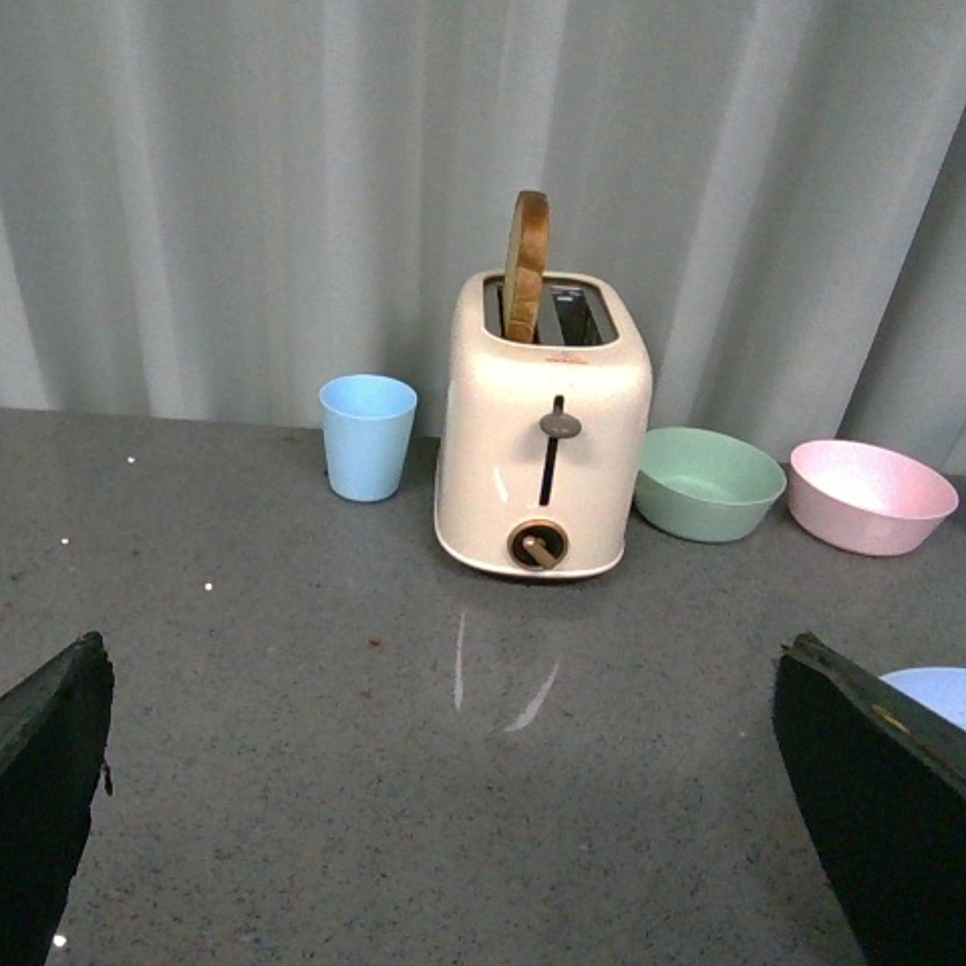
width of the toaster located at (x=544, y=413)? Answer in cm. about 12.7 cm
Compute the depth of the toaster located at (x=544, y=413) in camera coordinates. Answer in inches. about 19.3 in
